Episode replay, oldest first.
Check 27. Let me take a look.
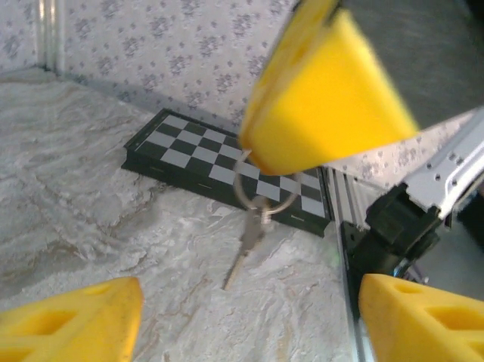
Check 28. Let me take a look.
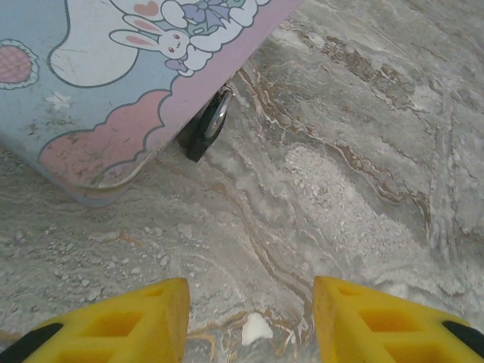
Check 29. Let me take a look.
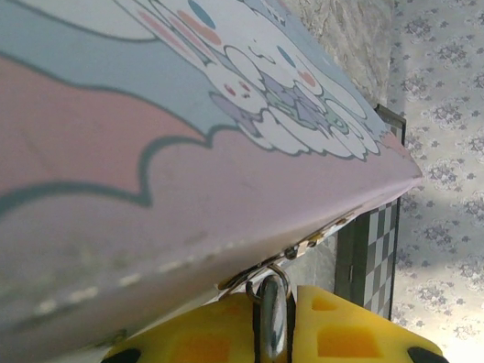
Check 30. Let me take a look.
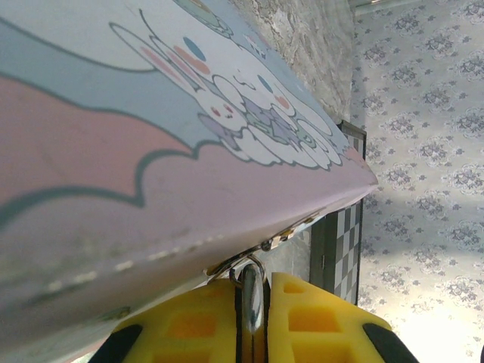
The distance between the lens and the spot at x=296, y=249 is 42.2 cm.
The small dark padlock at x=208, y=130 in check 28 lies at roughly 15.4 cm from the camera.
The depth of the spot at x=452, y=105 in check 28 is 33.8 cm.
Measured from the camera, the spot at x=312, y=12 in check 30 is 42.8 cm away.
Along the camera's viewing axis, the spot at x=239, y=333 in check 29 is 6.9 cm out.
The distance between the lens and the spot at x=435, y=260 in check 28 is 27.2 cm.
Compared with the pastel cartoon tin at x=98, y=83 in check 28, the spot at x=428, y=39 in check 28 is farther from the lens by 24.4 cm.
